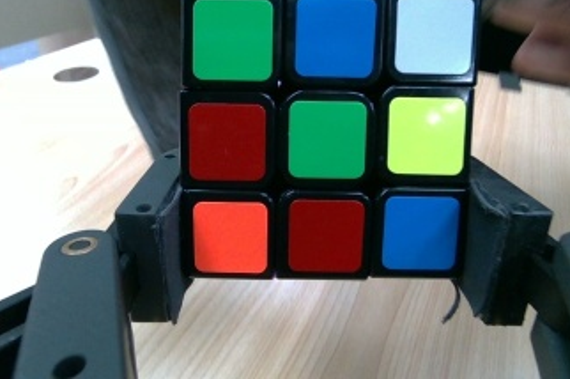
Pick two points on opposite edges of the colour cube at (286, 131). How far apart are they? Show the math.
Real size ≈ 6.0 cm
Edges: (181, 131), (469, 131)
Size in the image = 469 - 181 = 288 px
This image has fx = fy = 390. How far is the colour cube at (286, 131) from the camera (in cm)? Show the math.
Depth = focal length · real size / size in the image = 390 · 6.0 / 288 = 8.1 cm
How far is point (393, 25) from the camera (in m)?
0.076
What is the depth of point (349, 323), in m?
0.188
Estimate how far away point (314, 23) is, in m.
0.076
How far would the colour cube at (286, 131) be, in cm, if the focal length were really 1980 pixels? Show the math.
Depth = focal length · real size / size in the image = 1980 · 6.0 / 288 = 41.2 cm
